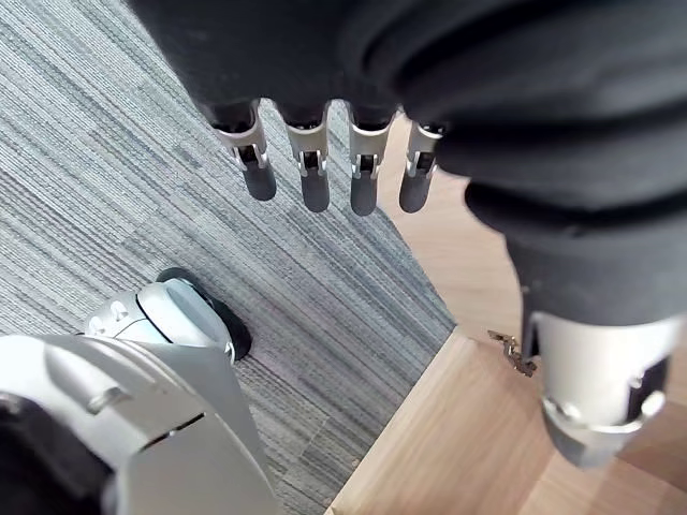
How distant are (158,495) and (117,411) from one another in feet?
0.10

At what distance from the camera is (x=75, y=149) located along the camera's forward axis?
48.4 centimetres

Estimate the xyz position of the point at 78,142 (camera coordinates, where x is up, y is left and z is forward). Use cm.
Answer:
(18.5, 41.2, 48.6)

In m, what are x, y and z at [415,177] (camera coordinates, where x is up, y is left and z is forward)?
(0.037, -0.026, 0.137)

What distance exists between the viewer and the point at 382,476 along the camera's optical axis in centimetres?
59.6

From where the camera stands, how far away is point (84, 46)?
483 millimetres

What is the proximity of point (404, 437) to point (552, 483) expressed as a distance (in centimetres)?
36.9

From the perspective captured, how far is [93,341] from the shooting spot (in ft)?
0.57

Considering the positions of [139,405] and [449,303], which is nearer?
[139,405]

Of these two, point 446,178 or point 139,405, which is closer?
point 139,405

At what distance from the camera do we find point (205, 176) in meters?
0.54

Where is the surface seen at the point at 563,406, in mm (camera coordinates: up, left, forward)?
(-26, -39, 61)

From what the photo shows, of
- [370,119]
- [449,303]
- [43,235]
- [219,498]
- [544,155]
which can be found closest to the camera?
[544,155]

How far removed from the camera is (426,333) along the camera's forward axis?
69.1 centimetres

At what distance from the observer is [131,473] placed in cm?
9.3

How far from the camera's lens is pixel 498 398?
2.201ft

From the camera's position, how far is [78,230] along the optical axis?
0.49 metres

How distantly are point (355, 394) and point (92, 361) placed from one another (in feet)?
1.78

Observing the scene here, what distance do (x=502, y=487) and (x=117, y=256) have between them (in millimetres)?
850

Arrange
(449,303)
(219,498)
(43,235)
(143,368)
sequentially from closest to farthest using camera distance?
(219,498)
(143,368)
(43,235)
(449,303)

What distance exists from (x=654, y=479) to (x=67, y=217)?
3.509 feet

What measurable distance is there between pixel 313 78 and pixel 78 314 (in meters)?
0.60

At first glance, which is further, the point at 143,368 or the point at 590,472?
the point at 590,472
